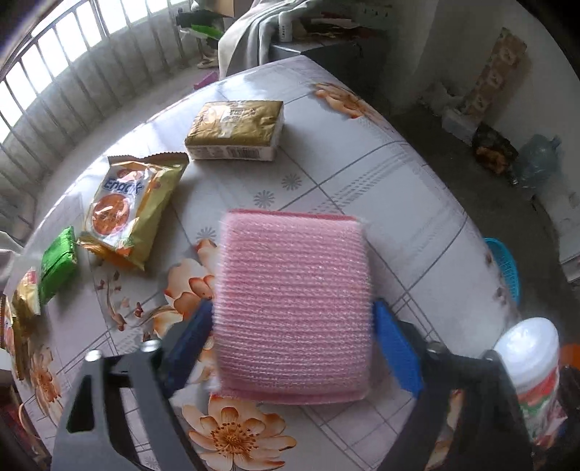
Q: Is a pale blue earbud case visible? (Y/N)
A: N
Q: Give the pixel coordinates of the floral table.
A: x=381, y=181
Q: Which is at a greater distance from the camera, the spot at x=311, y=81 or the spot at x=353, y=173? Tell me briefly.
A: the spot at x=311, y=81
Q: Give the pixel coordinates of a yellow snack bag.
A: x=131, y=207
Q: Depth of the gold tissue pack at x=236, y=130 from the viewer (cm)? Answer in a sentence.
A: The camera is 14.8 cm from the gold tissue pack at x=236, y=130.
